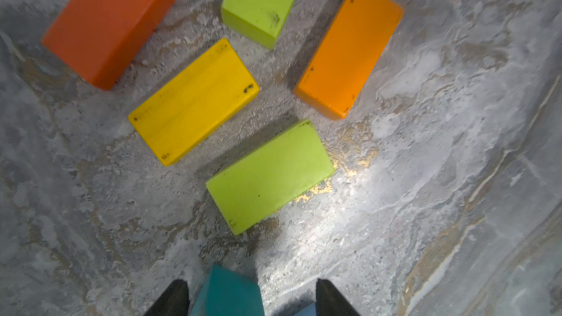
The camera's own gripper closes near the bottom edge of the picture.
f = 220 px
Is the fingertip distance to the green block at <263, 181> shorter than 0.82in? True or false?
false
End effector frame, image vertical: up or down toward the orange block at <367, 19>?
up
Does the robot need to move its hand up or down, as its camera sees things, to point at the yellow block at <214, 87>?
up
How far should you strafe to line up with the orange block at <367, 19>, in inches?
2.2in to the right
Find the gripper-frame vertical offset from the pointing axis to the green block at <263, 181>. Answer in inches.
1.3in up
